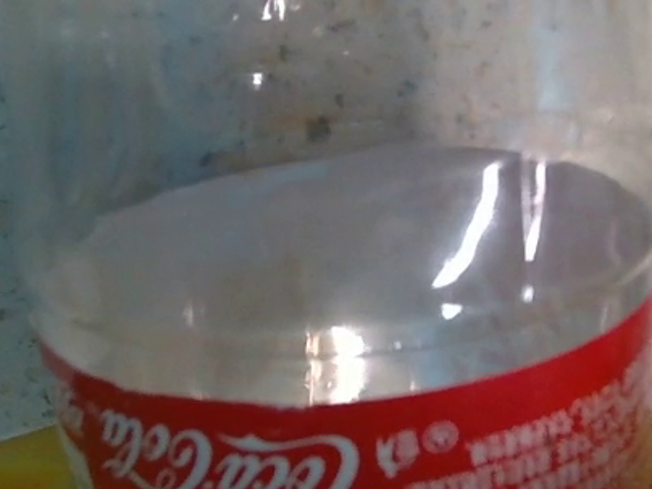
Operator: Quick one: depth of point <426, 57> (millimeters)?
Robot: About 93 millimeters.
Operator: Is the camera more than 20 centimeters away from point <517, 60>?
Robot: No.
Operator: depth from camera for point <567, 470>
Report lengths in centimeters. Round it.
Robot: About 5 centimeters.
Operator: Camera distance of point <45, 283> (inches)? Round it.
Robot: About 4 inches.
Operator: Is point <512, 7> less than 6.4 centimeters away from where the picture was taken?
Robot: No.
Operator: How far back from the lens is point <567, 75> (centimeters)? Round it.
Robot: About 10 centimeters.
